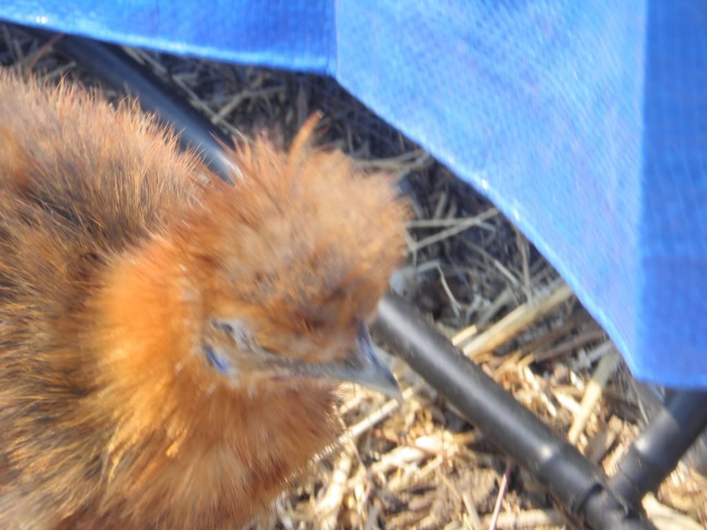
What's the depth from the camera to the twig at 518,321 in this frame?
About 0.573 metres.
